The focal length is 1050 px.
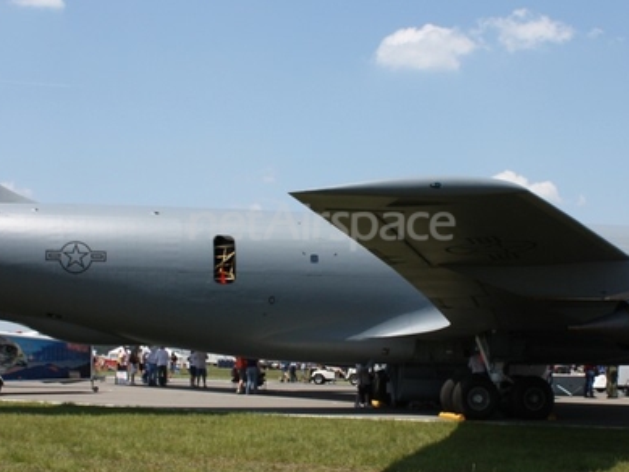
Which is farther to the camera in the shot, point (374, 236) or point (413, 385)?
point (413, 385)

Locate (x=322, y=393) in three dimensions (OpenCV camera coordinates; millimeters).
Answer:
(243, 4685, 31230)

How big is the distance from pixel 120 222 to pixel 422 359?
19.5ft

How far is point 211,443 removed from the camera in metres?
12.5

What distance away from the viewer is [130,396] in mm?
27809

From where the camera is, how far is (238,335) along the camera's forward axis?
18.6m

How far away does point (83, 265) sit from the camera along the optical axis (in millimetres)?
17689

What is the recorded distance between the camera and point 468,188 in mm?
10361

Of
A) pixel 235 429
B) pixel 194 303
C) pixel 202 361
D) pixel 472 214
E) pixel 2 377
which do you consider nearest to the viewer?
pixel 472 214

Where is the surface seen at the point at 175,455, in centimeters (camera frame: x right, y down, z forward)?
(-151, 238, 1142)

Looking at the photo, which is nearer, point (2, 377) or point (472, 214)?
point (472, 214)

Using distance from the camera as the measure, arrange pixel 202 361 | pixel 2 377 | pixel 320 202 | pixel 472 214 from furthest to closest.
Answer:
pixel 202 361 > pixel 2 377 > pixel 472 214 > pixel 320 202

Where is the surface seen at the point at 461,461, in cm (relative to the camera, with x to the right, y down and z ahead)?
(153, 234, 1093)

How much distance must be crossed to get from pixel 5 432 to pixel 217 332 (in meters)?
5.36

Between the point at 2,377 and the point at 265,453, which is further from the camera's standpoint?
the point at 2,377

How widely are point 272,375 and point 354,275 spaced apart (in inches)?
1703

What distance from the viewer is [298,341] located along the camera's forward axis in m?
18.7

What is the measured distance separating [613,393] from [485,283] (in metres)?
23.4

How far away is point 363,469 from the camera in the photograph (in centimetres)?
1035

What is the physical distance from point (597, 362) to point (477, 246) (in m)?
5.41

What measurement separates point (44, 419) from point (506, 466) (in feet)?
26.7

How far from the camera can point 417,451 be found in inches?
465

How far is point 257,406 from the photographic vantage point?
22.6 metres
